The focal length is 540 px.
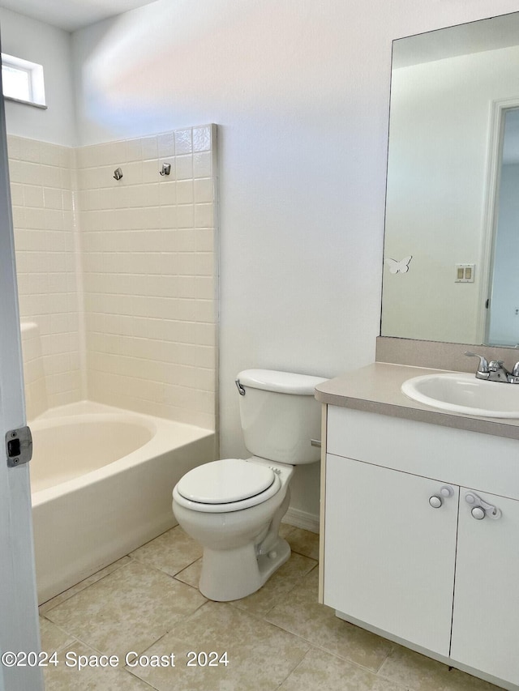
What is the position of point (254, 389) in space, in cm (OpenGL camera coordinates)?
(-2, -19, -231)

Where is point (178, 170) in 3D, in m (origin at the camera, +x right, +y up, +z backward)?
(-0.39, 0.86, -2.63)

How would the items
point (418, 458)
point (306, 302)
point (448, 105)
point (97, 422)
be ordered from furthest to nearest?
point (97, 422), point (306, 302), point (448, 105), point (418, 458)

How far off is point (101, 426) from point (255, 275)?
122 cm

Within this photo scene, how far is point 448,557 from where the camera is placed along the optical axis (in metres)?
1.54

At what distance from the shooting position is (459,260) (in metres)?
1.99

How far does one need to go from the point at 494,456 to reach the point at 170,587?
136cm

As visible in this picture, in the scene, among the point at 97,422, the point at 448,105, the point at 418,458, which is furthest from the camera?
the point at 97,422

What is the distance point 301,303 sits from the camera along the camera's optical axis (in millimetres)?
2398

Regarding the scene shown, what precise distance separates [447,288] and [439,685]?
1317 millimetres

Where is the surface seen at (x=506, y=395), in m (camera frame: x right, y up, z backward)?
(0.80, -0.16, -1.73)

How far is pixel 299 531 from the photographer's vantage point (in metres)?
2.54

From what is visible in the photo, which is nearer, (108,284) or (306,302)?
(306,302)

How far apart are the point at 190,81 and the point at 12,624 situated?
94.3 inches

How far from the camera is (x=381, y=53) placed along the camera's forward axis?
2.06 m

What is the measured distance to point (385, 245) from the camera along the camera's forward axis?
6.95 feet

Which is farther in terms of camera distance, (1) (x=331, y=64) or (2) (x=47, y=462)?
(2) (x=47, y=462)

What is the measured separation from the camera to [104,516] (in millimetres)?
2232

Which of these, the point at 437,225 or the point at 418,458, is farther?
the point at 437,225

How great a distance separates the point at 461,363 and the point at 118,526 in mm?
1557

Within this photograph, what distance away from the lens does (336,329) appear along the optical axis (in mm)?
2318

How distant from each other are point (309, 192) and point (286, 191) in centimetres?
11

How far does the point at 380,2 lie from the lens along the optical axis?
6.65 ft
